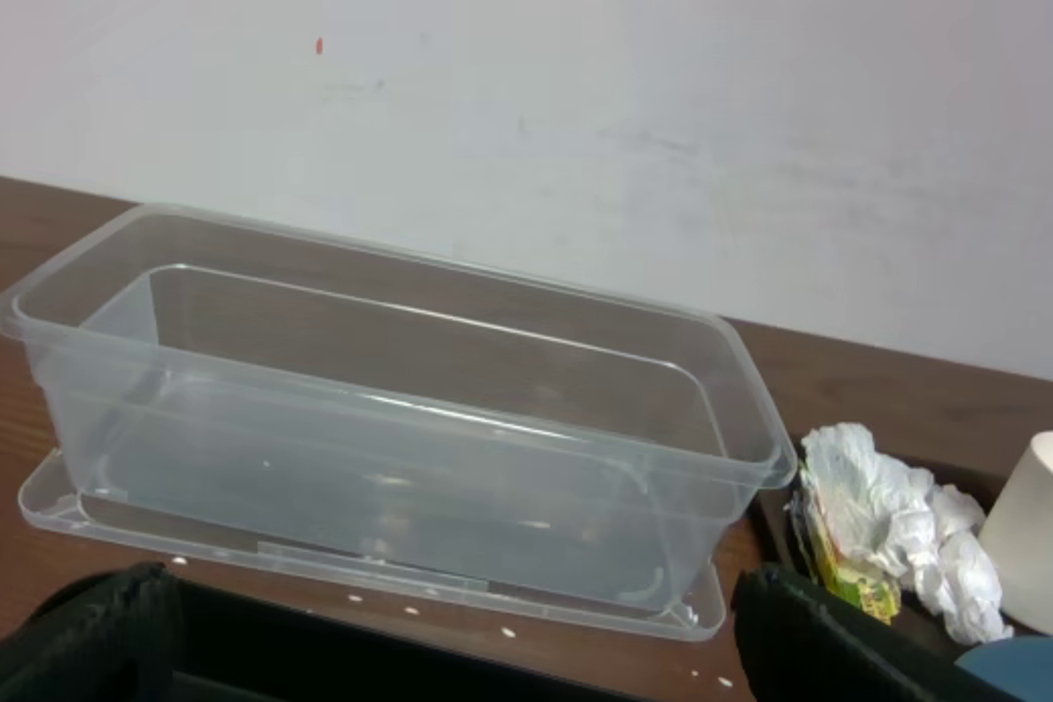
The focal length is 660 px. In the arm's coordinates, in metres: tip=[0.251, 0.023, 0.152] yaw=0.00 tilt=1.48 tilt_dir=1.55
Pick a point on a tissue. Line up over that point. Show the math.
Tissue: pixel (901, 524)
Where the gripper would land: below the image
Error right in the image: about 0.257 m
Error up in the image: about 0.184 m
Image right, in the arm's axes = (cos(yaw), sin(yaw)) = (cos(0.00), sin(0.00)) = (1.000, 0.000)
Image up, in the arm's axes = (-sin(yaw), cos(yaw)) = (0.000, 1.000)
Move = error right * image right + error up * image up = 0.257 * (1.000, 0.000) + 0.184 * (0.000, 1.000) = (0.257, 0.184) m
New position = tip + move = (0.251, 0.023) + (0.257, 0.184) = (0.508, 0.207) m
Distance to move = sqrt(0.257^2 + 0.184^2) = 0.316 m
Lined up before moving (within 0.02 m)? 0.316 >= 0.02, so no
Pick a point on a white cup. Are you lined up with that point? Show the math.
White cup: pixel (1041, 536)
Where the gripper would land: below the image
Error right in the image: about 0.303 m
Error up in the image: about 0.162 m
Image right, in the arm's axes = (cos(yaw), sin(yaw)) = (cos(0.00), sin(0.00)) = (1.000, 0.000)
Image up, in the arm's axes = (-sin(yaw), cos(yaw)) = (0.000, 1.000)
Move = error right * image right + error up * image up = 0.303 * (1.000, 0.000) + 0.162 * (0.000, 1.000) = (0.303, 0.162) m
New position = tip + move = (0.251, 0.023) + (0.303, 0.162) = (0.554, 0.185) m
Distance to move = sqrt(0.303^2 + 0.162^2) = 0.344 m
Lined up (within 0.02 m)? 0.344 >= 0.02, so no
